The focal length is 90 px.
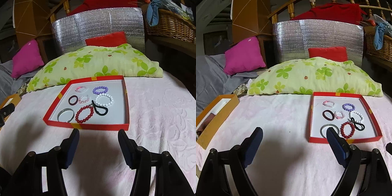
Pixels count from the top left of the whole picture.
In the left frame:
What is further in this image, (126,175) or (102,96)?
(102,96)

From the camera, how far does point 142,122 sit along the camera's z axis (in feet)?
0.772

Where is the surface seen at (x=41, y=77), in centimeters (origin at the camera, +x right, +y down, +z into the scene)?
(-37.0, -13.9, 52.0)

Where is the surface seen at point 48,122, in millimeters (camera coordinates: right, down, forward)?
(-161, 77, 262)

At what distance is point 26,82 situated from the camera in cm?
61.8

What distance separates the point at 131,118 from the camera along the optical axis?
0.828 feet

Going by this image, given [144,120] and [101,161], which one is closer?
[101,161]

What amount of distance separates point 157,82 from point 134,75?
0.127 metres

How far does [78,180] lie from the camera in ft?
0.453

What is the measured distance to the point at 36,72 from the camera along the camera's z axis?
713mm

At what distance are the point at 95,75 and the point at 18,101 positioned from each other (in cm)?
57.7

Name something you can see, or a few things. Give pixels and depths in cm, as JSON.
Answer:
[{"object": "tray", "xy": [126, 105], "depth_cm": 27.2}]

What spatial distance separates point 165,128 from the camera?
20.1 cm

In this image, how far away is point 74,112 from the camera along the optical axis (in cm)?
30.3

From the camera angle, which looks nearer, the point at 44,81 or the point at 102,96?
the point at 102,96

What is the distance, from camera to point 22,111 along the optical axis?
1.235 ft

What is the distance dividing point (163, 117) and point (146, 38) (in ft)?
2.935

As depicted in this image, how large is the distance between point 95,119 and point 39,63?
0.810 metres
